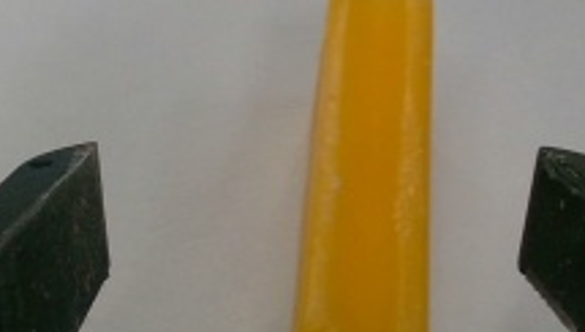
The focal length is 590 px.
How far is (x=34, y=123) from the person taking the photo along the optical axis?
220 millimetres

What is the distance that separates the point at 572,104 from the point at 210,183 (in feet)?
0.465

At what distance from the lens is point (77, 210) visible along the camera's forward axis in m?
0.094

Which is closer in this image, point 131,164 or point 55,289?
point 55,289

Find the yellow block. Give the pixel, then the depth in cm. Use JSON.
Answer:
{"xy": [368, 183], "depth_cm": 14.3}

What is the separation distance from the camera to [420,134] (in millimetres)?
151

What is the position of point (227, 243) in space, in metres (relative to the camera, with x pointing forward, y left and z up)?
(0.205, 0.023, -0.027)

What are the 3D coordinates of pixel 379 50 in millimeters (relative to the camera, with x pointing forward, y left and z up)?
(159, -23, 31)

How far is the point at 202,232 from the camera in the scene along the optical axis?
0.206m

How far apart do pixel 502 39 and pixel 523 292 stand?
102 millimetres

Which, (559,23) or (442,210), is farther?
(559,23)

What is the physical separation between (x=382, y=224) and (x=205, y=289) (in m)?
0.083

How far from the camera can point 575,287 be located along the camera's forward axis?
91mm

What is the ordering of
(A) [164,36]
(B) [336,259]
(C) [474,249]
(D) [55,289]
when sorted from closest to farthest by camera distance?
(D) [55,289] → (B) [336,259] → (C) [474,249] → (A) [164,36]

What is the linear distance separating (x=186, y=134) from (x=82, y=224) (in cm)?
12.7

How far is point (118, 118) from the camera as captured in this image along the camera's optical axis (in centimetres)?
22.2

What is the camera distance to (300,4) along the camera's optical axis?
243mm

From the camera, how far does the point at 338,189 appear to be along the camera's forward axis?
141 mm
